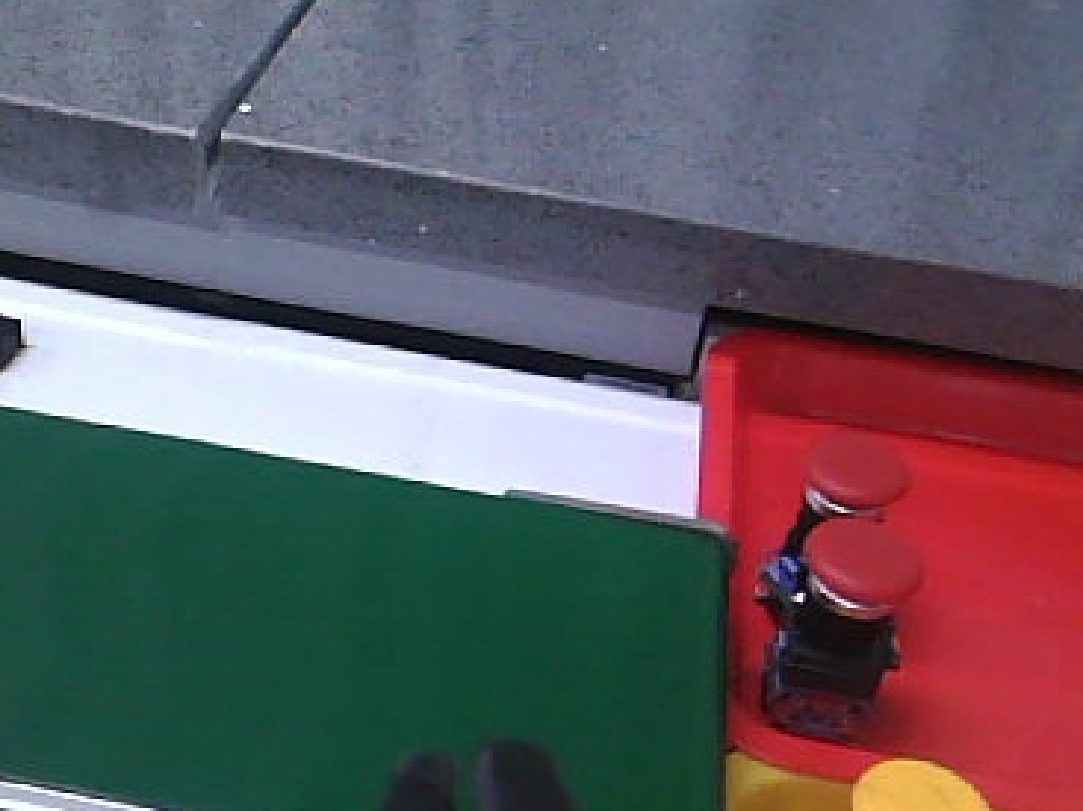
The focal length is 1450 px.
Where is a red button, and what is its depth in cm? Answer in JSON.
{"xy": [854, 470], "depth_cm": 50.9}
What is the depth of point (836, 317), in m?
0.617
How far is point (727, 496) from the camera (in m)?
0.565
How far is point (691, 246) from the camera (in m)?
0.607
